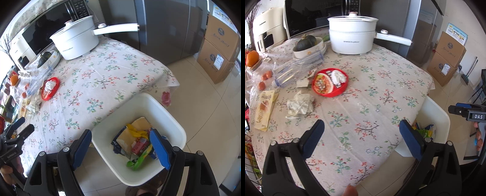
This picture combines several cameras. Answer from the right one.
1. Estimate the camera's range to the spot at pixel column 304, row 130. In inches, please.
Around 7.3in.
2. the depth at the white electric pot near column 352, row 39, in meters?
Close to 0.325m.
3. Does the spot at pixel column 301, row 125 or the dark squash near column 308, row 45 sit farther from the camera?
My answer is the dark squash near column 308, row 45.
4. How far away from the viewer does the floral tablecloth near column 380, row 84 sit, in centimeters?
Its depth is about 29.4cm.
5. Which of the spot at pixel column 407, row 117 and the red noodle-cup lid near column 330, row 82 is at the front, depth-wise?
The spot at pixel column 407, row 117 is closer.
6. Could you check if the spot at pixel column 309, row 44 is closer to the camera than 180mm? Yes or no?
No.
